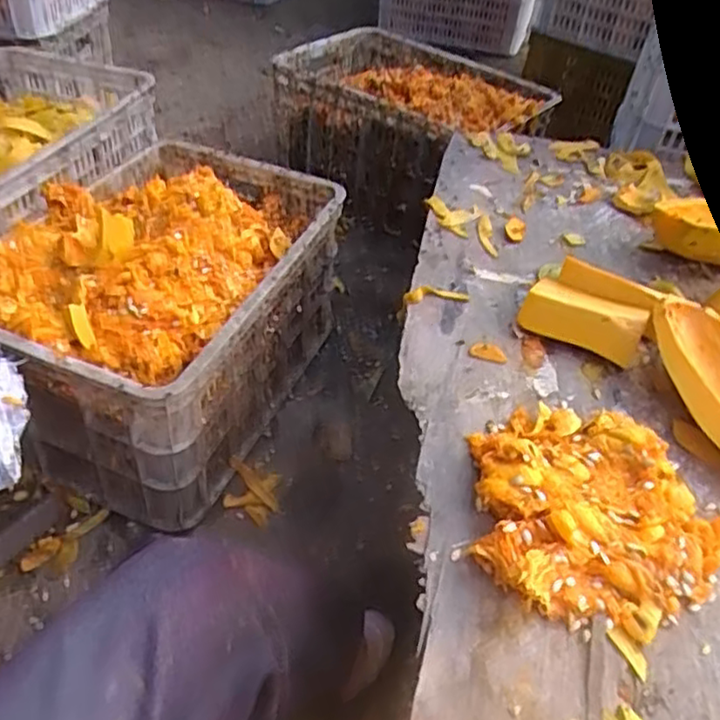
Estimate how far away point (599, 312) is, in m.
0.66
